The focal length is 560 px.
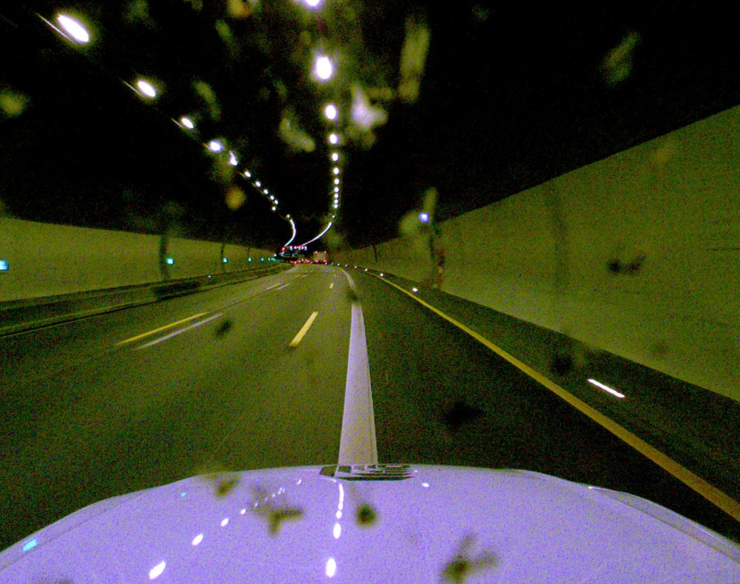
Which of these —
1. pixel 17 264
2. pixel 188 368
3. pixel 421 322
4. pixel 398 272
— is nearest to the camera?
pixel 188 368

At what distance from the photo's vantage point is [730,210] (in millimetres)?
6073

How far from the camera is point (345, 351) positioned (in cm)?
934

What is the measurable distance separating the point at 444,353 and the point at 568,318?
3.07 metres

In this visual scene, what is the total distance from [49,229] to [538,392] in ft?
74.0

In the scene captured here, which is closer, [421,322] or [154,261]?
[421,322]

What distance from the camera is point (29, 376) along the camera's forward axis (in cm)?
741

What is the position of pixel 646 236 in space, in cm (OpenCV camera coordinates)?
(387, -79, 789)

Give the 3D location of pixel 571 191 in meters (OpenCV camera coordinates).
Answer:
(3.65, -1.82, 10.15)

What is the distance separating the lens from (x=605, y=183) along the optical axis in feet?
28.7

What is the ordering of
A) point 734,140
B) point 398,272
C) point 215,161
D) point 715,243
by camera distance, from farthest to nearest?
point 398,272
point 215,161
point 715,243
point 734,140

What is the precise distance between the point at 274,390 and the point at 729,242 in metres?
5.36

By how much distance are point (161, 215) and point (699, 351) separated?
108 feet

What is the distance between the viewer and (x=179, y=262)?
4140cm

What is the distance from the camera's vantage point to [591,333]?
375 inches

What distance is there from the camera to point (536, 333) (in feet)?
36.3

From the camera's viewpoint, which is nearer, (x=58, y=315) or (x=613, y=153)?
(x=613, y=153)

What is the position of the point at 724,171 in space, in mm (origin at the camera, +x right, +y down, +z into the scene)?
(3819, -1295, 6046)

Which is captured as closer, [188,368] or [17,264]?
[188,368]

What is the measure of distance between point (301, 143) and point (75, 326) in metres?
20.1

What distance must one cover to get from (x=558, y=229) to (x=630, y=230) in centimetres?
300

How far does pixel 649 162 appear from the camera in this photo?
7.40 metres

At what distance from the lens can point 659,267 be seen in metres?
7.60
